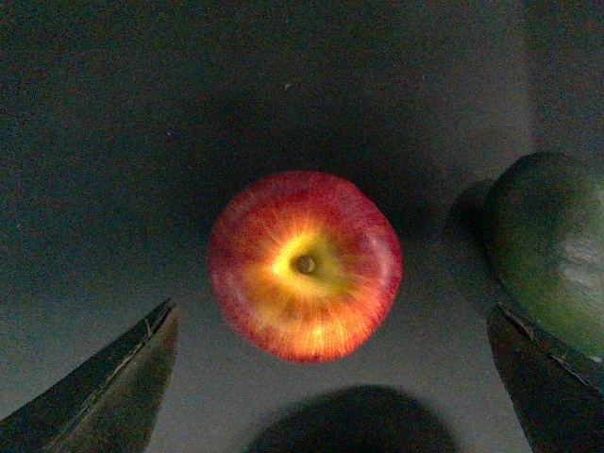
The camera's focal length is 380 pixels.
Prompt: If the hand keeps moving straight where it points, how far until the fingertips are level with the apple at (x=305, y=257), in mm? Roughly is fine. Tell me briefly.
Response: 40 mm.

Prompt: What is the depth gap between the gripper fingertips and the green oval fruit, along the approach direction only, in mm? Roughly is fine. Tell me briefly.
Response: The green oval fruit is 70 mm ahead.

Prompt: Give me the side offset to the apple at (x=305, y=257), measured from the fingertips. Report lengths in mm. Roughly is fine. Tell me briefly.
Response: For the apple at (x=305, y=257): 7 mm to the left.

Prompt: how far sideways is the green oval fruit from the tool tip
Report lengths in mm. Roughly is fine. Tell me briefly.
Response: Should be 97 mm to the right.

